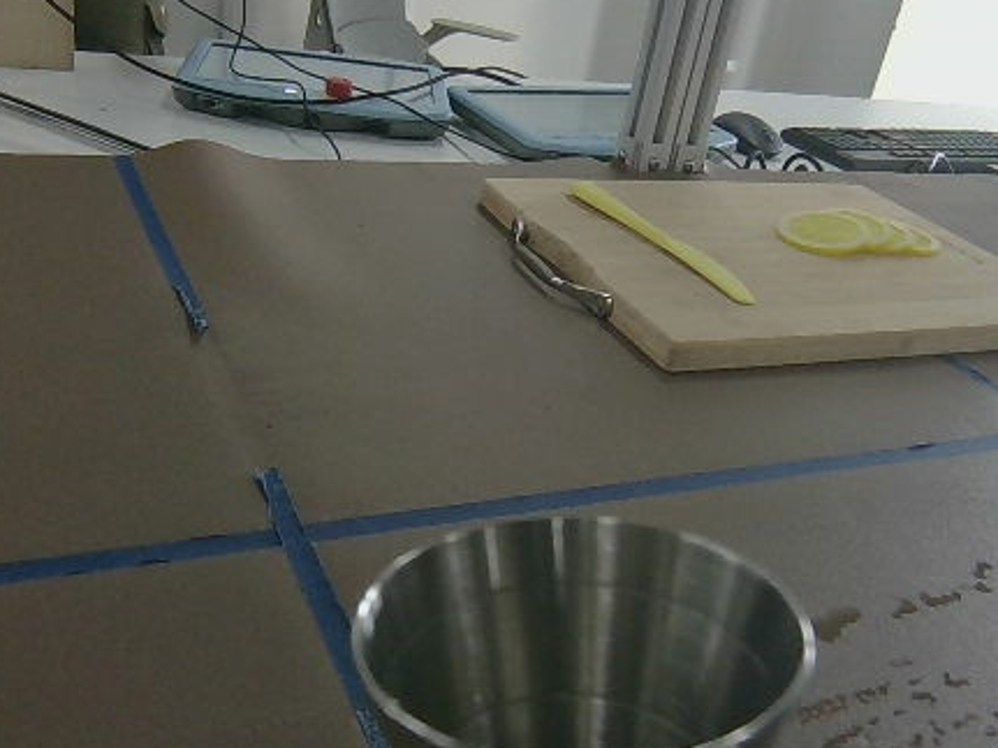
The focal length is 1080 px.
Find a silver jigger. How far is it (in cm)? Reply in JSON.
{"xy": [582, 682], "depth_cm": 19.8}
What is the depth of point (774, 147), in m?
1.340
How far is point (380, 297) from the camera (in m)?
0.555
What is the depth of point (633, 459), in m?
0.454
